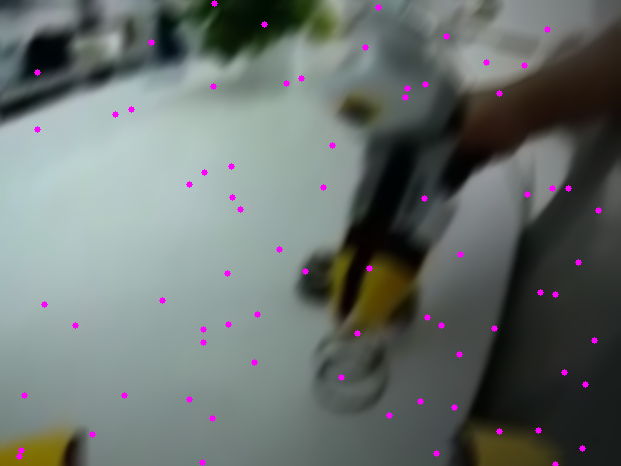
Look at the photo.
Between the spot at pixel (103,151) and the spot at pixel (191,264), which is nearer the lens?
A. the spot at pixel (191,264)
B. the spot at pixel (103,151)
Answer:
A
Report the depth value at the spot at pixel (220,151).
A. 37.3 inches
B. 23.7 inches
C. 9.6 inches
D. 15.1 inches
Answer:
B
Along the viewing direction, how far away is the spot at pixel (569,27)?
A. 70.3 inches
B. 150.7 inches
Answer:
B
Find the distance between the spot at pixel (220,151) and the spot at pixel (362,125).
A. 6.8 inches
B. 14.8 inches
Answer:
B
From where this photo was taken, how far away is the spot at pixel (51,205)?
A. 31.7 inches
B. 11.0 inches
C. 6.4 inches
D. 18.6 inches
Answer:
D
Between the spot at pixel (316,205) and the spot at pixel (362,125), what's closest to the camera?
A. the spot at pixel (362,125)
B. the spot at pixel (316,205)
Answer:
A
